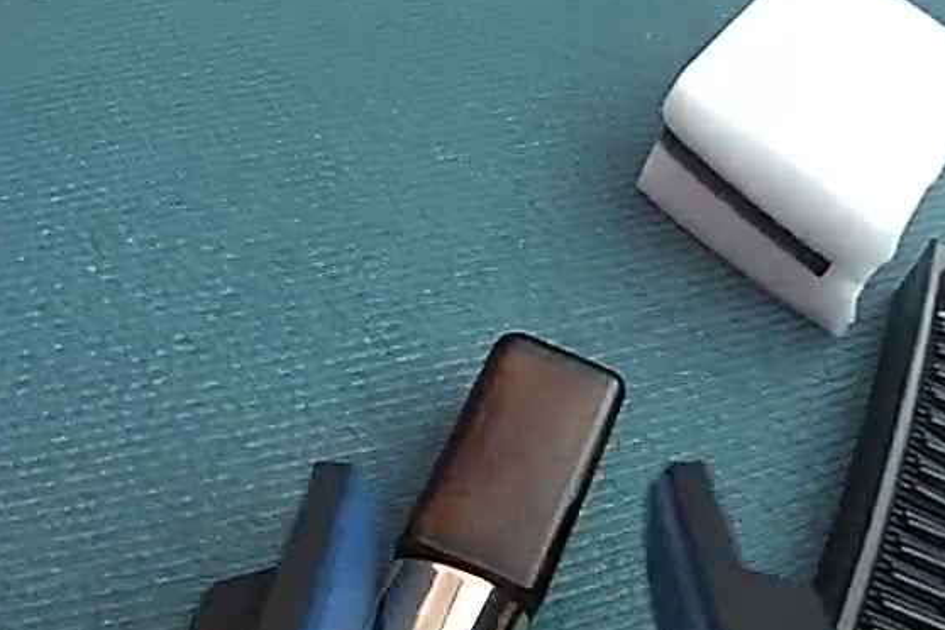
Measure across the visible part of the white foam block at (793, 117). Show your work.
Physical size ~ 4.4 cm
Opposite edges: (698, 56), (920, 199)
Apparent size = sqrt((920 - 698)**2 + (199 - 56)**2) = 264 px
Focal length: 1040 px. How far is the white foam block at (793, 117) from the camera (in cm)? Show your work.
Distance from the camera = focal length * physical size / apparent size = 1040 * 4.4 / 264 = 17.3 cm
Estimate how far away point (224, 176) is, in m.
0.175
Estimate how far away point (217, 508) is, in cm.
13.8
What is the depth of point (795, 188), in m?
0.162
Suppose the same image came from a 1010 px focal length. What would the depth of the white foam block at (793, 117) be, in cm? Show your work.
Distance from the camera = focal length * physical size / apparent size = 1010 * 4.4 / 264 = 16.8 cm
